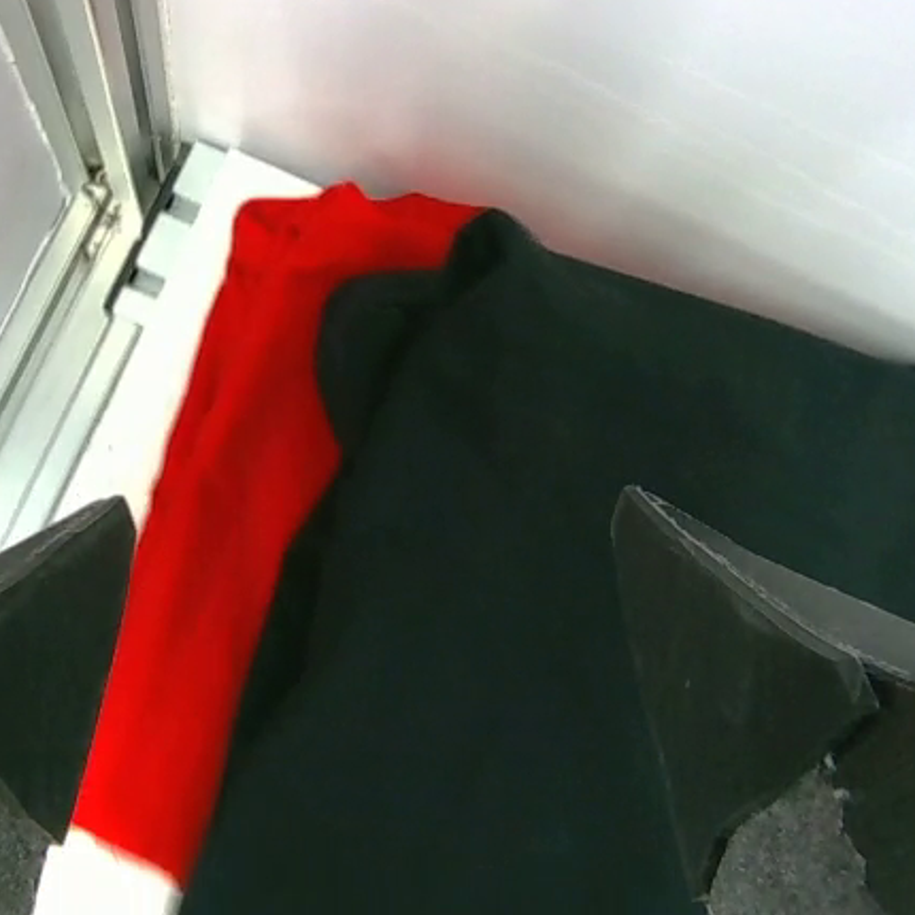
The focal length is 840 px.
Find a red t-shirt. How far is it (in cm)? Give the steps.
Position in the image: (230, 516)
Opposite edges: (84, 831), (364, 196)
Apparent size = sqrt((364 - 84)**2 + (831 - 196)**2) = 694 px
Actual size ~ 19.4 cm
Depth = focal length * actual size / apparent size = 840 * 19.4 / 694 = 23.5 cm
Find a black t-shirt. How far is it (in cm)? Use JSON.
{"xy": [507, 518], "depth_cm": 24.6}
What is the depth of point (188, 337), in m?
0.268
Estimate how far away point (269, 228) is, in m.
0.256
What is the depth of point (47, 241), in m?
0.285
